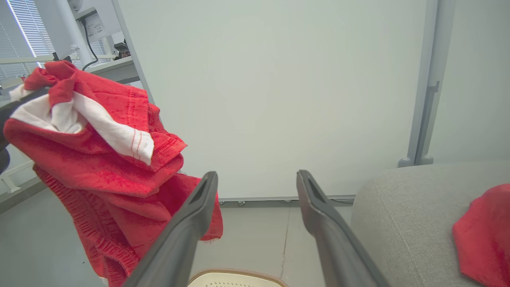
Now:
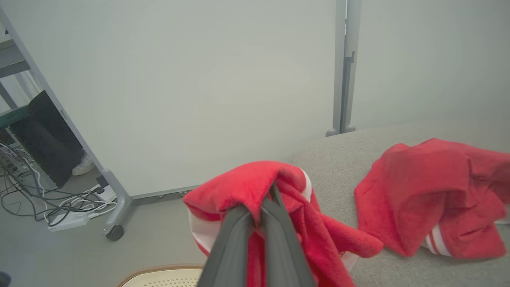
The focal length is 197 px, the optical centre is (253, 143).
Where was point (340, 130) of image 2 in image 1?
[415, 160]
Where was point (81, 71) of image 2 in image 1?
[179, 87]
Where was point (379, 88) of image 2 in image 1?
[465, 120]
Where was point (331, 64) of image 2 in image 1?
[412, 92]
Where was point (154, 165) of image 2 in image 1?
[222, 173]
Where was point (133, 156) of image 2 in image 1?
[205, 163]
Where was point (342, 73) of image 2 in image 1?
[424, 101]
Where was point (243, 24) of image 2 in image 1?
[324, 52]
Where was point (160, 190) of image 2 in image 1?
[222, 196]
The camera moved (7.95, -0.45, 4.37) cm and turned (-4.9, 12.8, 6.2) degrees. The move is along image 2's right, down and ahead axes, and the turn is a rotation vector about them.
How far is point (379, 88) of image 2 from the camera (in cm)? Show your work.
In image 1: (465, 120)
Lens distortion: too large to triangulate
Depth ~ 69.8 cm
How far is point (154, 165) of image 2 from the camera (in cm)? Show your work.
In image 1: (222, 173)
Lens distortion: small
With the camera's turn undone = (222, 173) rotated by (4.9, -12.8, -6.2) degrees = (178, 163)
Parallax in x = 178 - 154 = 24 px
Pixels from centre = 178 - 253 = -75 px
Depth = (focal length * move right - pixels from centre * move ahead) / parallax = (197 * 7.95 - (-75) * 4.37) / 24 = (1566.15 - (-327.75)) / 24 = 1893.9 / 24 = 78.9 cm
